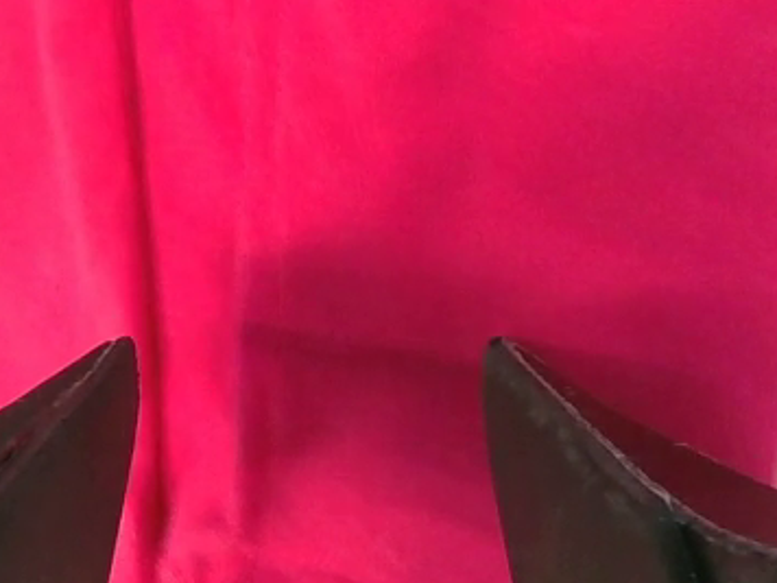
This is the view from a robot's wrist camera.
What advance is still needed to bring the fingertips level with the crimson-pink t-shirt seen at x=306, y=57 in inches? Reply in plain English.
About 1.6 inches along the axis.
